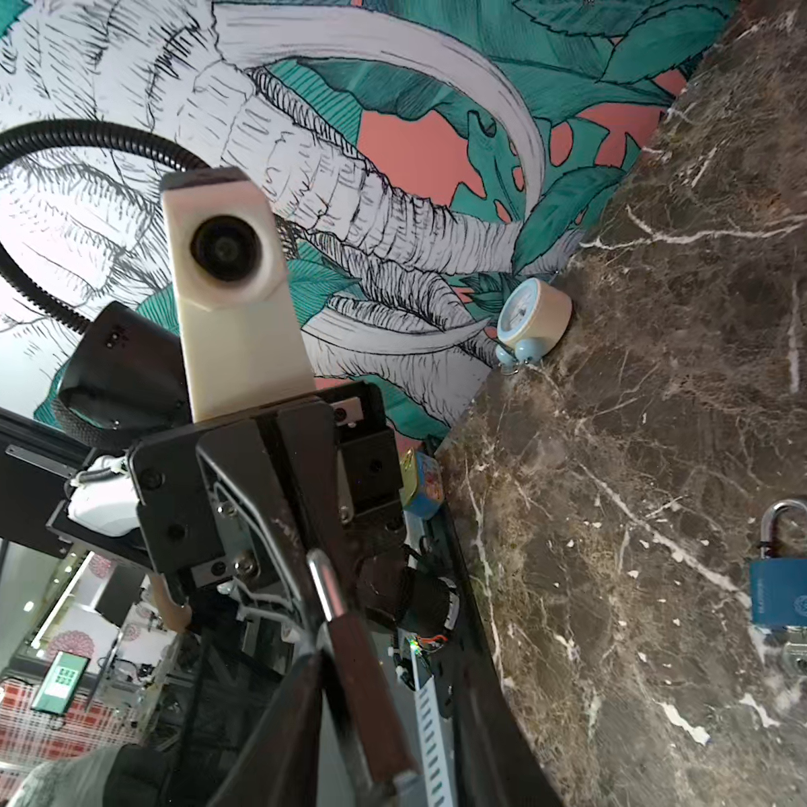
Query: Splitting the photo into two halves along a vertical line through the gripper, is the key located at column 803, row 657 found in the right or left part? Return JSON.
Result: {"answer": "right"}
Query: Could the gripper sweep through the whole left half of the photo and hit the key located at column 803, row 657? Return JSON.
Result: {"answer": "no"}
